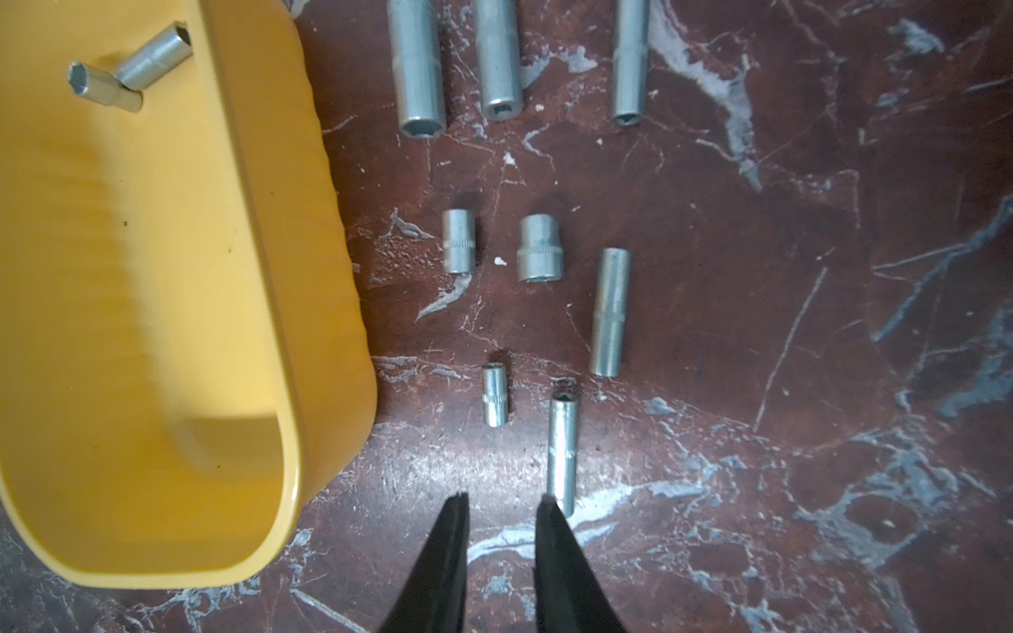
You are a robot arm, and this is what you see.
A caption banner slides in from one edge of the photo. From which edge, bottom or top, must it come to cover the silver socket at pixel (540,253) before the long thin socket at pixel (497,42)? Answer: bottom
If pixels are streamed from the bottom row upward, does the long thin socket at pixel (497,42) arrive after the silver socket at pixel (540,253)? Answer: yes
